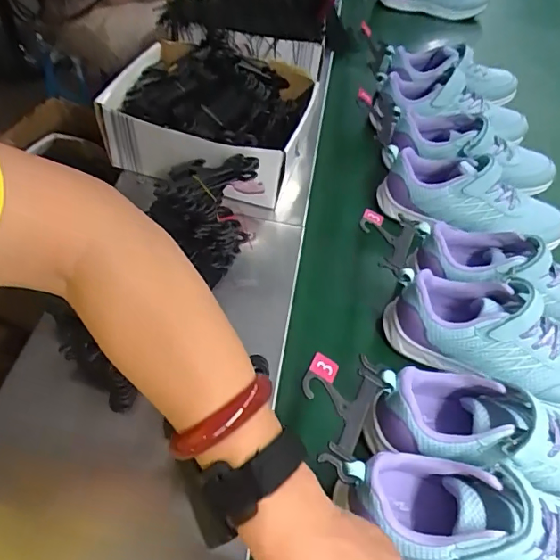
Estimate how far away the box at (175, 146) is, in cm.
64.0
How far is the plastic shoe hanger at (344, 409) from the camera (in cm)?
40.4
